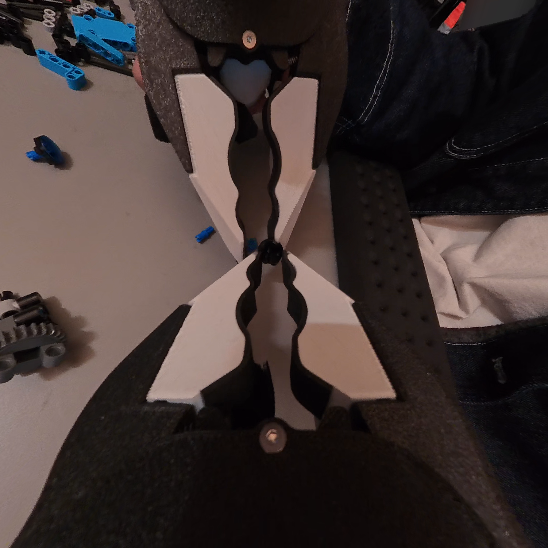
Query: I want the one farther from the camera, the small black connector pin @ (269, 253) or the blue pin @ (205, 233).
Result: The blue pin.
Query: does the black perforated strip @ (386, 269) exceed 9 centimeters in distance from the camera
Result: Yes.
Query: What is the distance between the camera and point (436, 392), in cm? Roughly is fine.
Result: Around 6 centimeters.
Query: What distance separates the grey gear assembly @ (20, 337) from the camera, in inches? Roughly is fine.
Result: Around 4 inches.
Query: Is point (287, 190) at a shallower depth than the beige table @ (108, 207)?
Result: Yes.
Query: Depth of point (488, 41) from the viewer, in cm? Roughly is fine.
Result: Around 26 centimeters.
